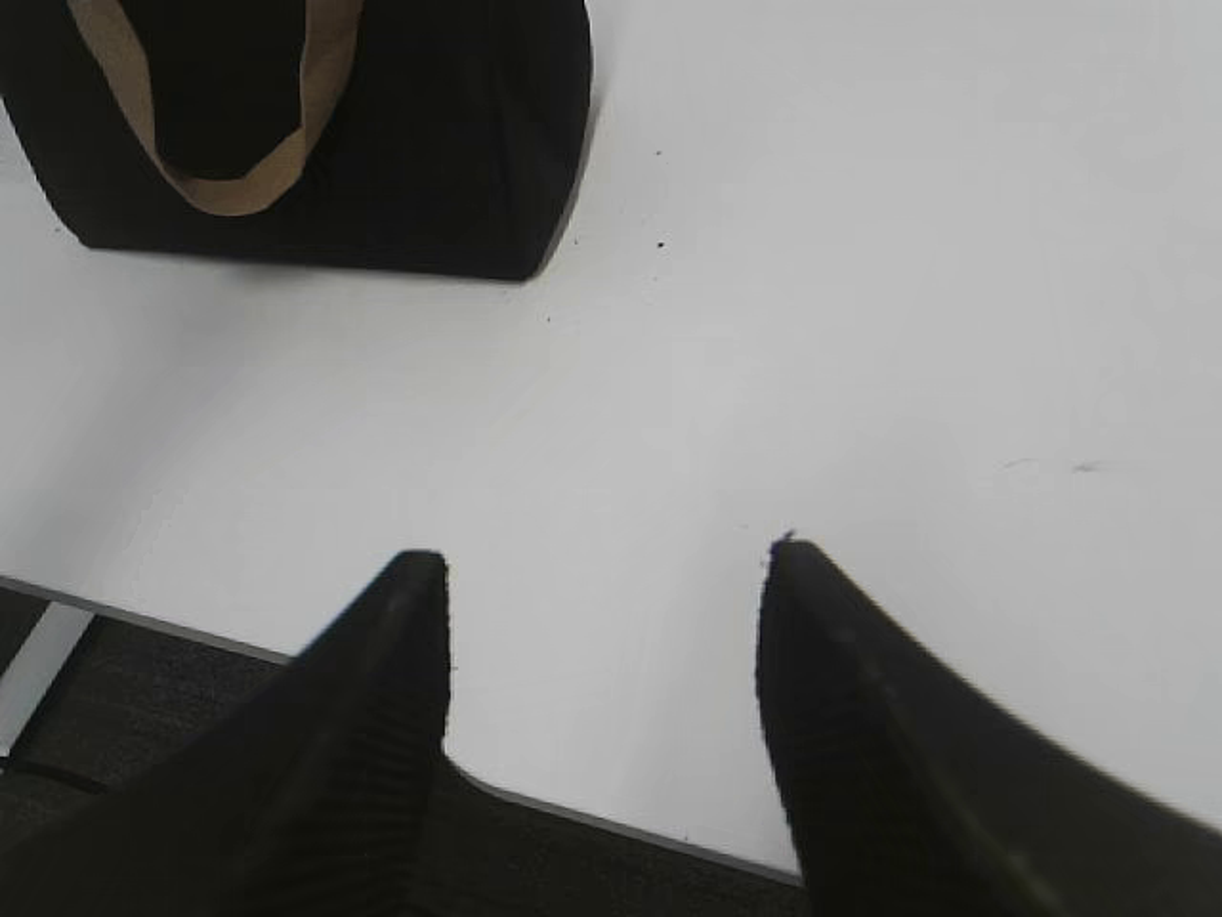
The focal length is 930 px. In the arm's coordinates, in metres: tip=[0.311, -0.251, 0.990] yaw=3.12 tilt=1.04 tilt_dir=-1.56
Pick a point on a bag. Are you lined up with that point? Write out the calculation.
Bag: at (405, 134)
Going straight down, the gripper lands at: (634, 892)
Offset right in the picture ≈ -0.091 m
Offset up in the picture ≈ 0.298 m
Picture right, in the arm's axes = (cos(yaw), sin(yaw)) = (cos(3.12), sin(3.12)) = (-1.000, 0.022)
Picture up, in the arm's axes = (-sin(yaw), cos(yaw)) = (-0.022, -1.000)
Move = offset right × picture right + offset up × picture up = -0.091 × (-1.000, 0.022) + 0.298 × (-0.022, -1.000) = (0.084, -0.300) m
Goal = tip + move = (0.311, -0.251) + (0.084, -0.300) = (0.395, -0.551) m
Length of the move = √(0.084² + (-0.300)²) = 0.312 m
Lined up (within 0.02 m)? 0.312 ≥ 0.02, so no
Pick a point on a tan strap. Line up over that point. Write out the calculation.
Tan strap: at (337, 29)
Going straight down, the gripper lands at: (634, 892)
Offset right in the picture ≈ -0.110 m
Offset up in the picture ≈ 0.304 m
Picture right, in the arm's axes = (cos(yaw), sin(yaw)) = (cos(3.12), sin(3.12)) = (-1.000, 0.022)
Picture up, in the arm's axes = (-sin(yaw), cos(yaw)) = (-0.022, -1.000)
Move = offset right × picture right + offset up × picture up = -0.110 × (-1.000, 0.022) + 0.304 × (-0.022, -1.000) = (0.103, -0.306) m
Goal = tip + move = (0.311, -0.251) + (0.103, -0.306) = (0.414, -0.557) m
Length of the move = √(0.103² + (-0.306)²) = 0.323 m
Already lined up (within 0.02 m)? 0.323 ≥ 0.02, so no
